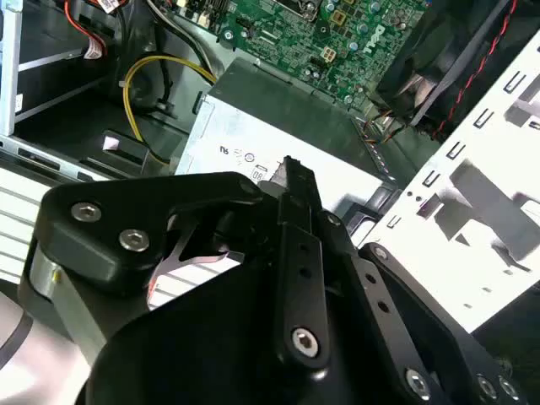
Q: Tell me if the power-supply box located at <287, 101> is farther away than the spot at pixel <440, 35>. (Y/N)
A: Y
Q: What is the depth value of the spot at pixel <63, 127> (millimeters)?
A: 270 mm or so.
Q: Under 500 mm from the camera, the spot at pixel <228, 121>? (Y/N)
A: Y
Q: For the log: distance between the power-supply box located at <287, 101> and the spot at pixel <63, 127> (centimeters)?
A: I'd say 18.4 cm.
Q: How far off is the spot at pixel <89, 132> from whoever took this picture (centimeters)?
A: Estimated at 27.9 cm.
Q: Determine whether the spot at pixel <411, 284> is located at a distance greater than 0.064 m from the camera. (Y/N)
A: Y
